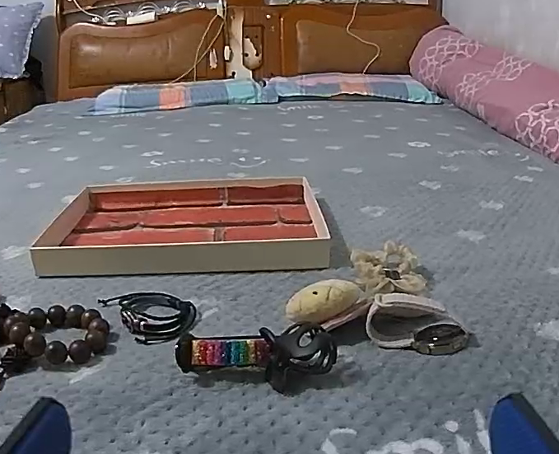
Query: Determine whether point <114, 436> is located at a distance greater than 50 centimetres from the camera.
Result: No
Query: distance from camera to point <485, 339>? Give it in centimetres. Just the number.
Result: 38.6
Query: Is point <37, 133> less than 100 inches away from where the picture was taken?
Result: Yes
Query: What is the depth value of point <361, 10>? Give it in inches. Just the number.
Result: 83.7
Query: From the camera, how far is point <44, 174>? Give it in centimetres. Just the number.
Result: 97.2
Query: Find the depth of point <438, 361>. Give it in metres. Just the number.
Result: 0.364
